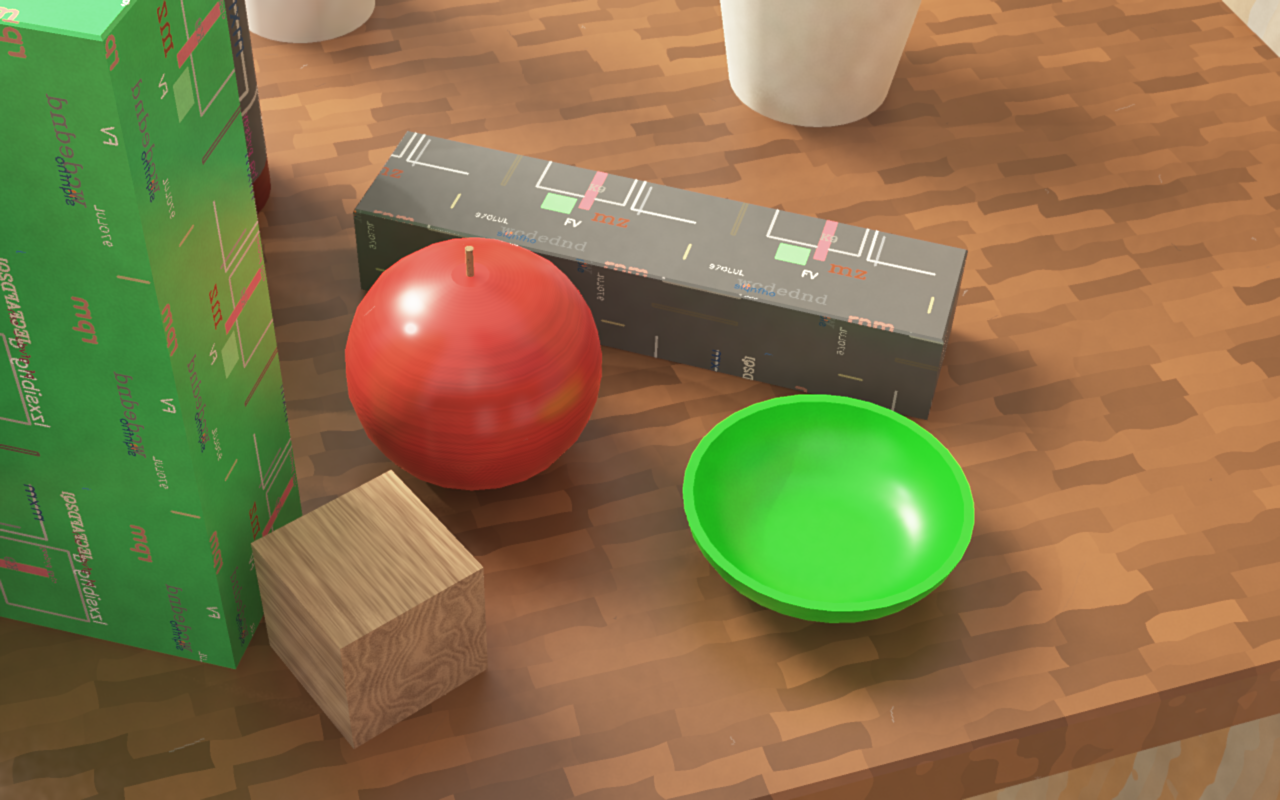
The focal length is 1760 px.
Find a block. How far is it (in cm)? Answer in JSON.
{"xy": [372, 606], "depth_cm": 47.5}
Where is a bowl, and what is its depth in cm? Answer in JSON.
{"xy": [827, 507], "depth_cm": 56.3}
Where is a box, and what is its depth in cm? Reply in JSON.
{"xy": [688, 269], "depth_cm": 59.2}
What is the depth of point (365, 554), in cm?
48.8
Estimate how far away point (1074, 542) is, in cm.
56.1
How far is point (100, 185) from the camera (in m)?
0.392
